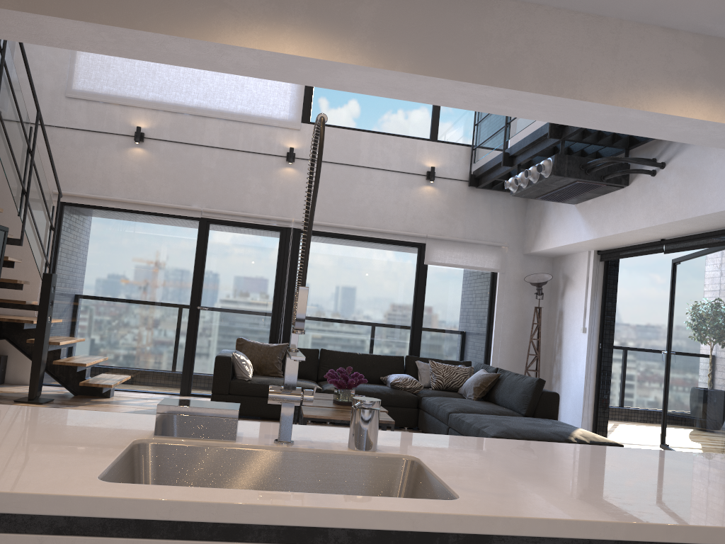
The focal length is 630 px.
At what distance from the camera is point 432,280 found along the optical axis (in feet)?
25.2

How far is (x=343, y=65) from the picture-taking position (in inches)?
116

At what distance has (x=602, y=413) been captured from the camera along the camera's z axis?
22.4ft

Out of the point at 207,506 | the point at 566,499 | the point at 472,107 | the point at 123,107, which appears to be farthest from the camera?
the point at 123,107

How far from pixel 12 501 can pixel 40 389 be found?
17.9 ft

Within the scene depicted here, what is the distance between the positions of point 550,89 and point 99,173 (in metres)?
5.56

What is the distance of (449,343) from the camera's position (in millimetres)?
7691

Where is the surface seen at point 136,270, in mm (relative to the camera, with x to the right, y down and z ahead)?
(-2561, -122, 7131)

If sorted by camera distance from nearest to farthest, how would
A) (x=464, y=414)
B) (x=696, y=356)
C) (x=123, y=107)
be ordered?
1. (x=464, y=414)
2. (x=696, y=356)
3. (x=123, y=107)

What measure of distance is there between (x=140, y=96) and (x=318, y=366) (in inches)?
144

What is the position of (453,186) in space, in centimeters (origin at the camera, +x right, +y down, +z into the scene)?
(112, -117, 770)

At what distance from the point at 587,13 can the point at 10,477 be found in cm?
314

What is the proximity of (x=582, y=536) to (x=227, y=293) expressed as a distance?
6436 millimetres

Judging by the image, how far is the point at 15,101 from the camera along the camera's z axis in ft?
16.1

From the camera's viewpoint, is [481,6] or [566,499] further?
[481,6]

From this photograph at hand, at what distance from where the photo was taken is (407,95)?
3255 mm

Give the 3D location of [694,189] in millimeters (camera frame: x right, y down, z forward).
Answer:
(2509, -695, 4738)

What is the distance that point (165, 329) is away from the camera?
7.15m

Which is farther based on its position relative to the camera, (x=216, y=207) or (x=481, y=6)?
(x=216, y=207)

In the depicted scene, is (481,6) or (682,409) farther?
(682,409)

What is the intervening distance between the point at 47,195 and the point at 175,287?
1778mm

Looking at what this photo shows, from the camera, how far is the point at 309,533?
3.65 ft

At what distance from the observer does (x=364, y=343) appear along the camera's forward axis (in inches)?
296
